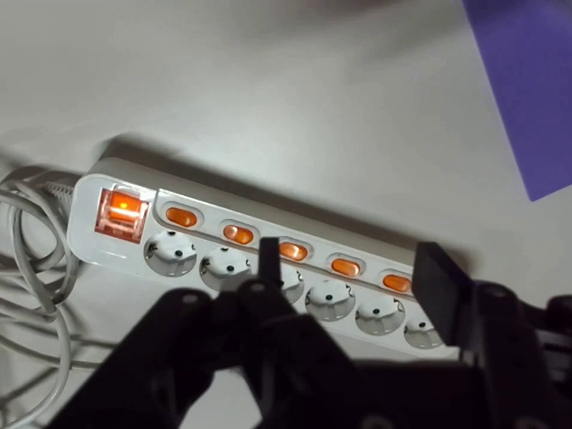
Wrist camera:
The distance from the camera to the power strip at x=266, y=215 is 320 mm.
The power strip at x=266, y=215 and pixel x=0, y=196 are 189 mm apart.
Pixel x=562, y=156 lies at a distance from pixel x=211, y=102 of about 260 mm.
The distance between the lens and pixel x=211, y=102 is 309 mm.
